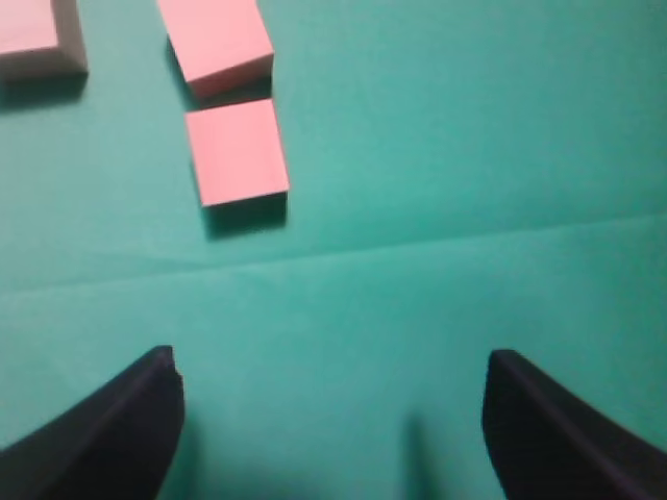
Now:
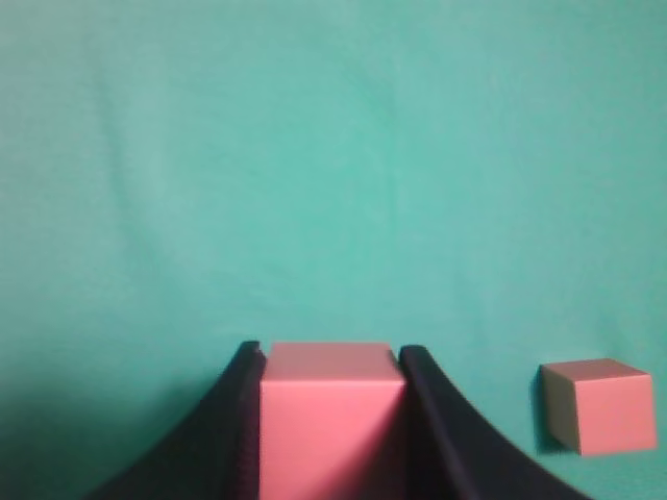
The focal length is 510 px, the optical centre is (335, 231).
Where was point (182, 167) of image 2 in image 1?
out of view
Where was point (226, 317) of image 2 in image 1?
out of view
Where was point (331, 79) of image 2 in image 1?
out of view
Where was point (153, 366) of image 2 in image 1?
out of view
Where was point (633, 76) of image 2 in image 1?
out of view
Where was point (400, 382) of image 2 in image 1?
on the gripper
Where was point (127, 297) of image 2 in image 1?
out of view
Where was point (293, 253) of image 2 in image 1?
out of view
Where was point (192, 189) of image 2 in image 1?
out of view
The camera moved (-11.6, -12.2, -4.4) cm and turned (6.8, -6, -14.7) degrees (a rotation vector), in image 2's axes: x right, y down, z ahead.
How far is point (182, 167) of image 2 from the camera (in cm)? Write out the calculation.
Same point in image 1: out of view, so can't triangulate
Depth by eye ≈ 23.9 cm
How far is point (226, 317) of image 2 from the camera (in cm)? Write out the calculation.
Same point in image 1: out of view, so can't triangulate
Depth by eye ≈ 23.9 cm
